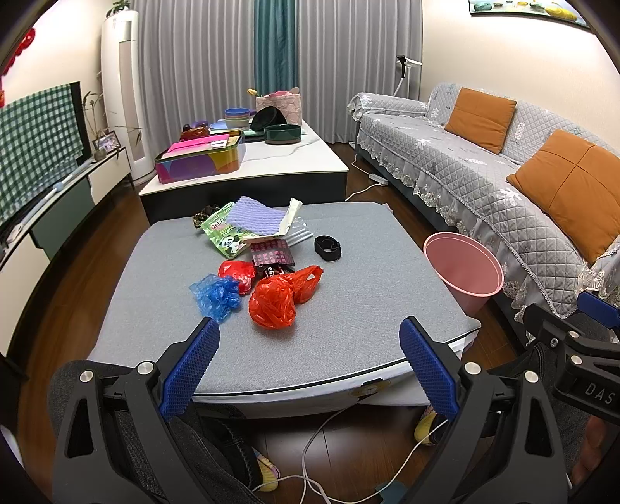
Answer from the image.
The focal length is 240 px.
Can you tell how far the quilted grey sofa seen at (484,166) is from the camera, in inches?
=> 29.0 inches
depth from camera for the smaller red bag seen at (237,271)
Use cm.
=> 40.8 centimetres
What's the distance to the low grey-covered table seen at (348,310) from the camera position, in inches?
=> 15.0 inches
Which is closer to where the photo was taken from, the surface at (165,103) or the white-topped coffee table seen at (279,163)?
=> The white-topped coffee table seen at (279,163)
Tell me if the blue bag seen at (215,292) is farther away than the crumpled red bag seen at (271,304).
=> Yes
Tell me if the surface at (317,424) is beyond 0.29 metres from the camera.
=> Yes
